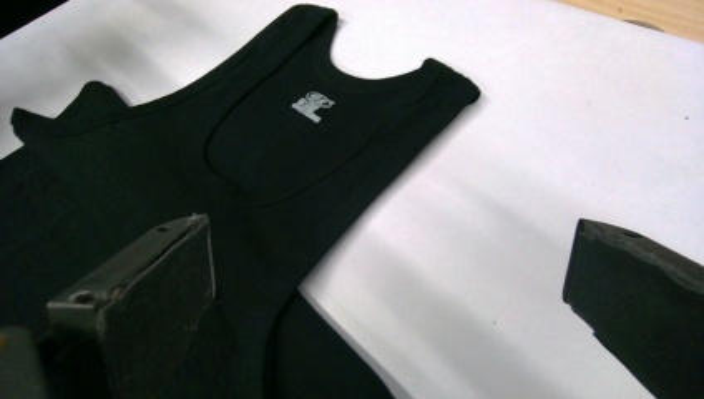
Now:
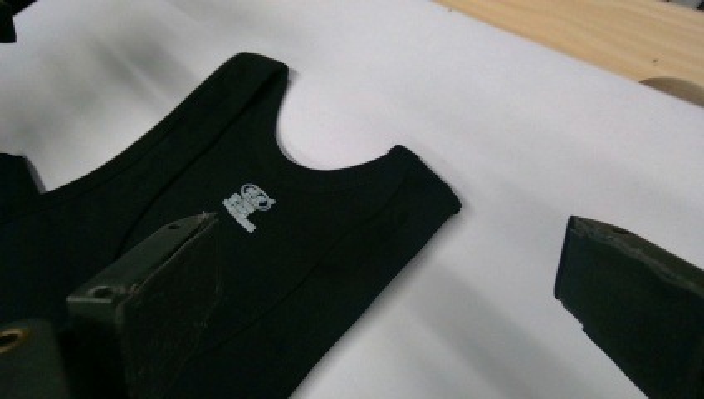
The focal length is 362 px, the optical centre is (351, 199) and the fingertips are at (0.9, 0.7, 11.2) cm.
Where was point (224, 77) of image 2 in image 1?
[285, 21]
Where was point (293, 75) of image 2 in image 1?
[341, 22]
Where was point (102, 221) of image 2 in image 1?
[190, 123]
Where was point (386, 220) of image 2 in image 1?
[423, 105]
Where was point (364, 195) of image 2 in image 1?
[405, 92]
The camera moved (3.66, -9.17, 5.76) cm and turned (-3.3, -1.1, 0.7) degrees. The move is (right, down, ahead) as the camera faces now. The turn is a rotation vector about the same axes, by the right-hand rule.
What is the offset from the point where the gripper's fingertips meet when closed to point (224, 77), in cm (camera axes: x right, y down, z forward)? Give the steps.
Match in image 1: (285, 21)
Lens distortion: small
Corrected for the turn = (285, 21) rotated by (3.3, 1.1, -0.7) degrees = (288, -4)
Disparity in y = -4 - 77 = -81 px
Pixels from centre = -4 - 199 = -203 px
Depth = (focal length · move down - pixels from centre · move ahead) / disparity = (362 · (-9.17) - (-203) · 5.76) / (-81) = (-3319.54 - (-1169.28)) / (-81) = -2150.26 / (-81) = 26.5 cm
Right of the camera = (x - centre x) · depth / focal length = (224 - 351) · 26.5 / 362 = -9.3 cm
Down from the camera = (y - centre y) · depth / focal length = (77 - 199) · 26.5 / 362 = -8.9 cm
From the fingertips = (right, down, depth) - fingertips = (-9.3, -8.9, 26.5) - (0.9, 0.7, 11.2) = (-10.2, -9.6, 15.3) cm
Between the fingers? no
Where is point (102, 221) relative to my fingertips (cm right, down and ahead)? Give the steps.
Match in image 1: (190, 123)
Lens distortion: small
Corrected for the turn = (190, 123) rotated by (3.3, 1.1, -0.7) degrees = (195, 104)
Disparity in y = 104 - 221 = -117 px
Pixels from centre = 104 - 199 = -95 px
Depth = (focal length · move down - pixels from centre · move ahead) / disparity = (362 · (-9.17) - (-95) · 5.76) / (-117) = (-3319.54 - (-547.2)) / (-117) = -2772.34 / (-117) = 23.7 cm
Right of the camera ≈ -16.5 cm
Down from the camera ≈ 1.5 cm
From the fingertips = (right, down, depth) - fingertips = (-16.5, 1.5, 23.7) - (0.9, 0.7, 11.2) = (-17.4, 0.8, 12.5) cm
Between the fingers? no
